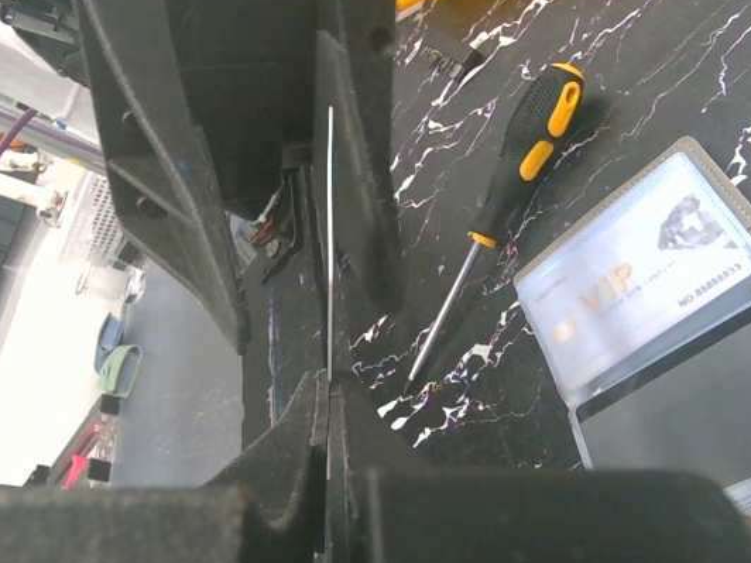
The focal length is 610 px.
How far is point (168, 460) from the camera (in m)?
0.673
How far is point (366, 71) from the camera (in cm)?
17.4
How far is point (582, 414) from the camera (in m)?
0.252
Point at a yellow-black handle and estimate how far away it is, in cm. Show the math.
Pixel: (535, 133)
Endpoints: (482, 244), (571, 66)
Span in the image = sqrt((571 - 482)**2 + (244 - 66)**2) = 199 px
Physical span ~ 10.2 cm
Depth = focal length * physical span / span in the image = 610 * 10.2 / 199 = 31.3 cm
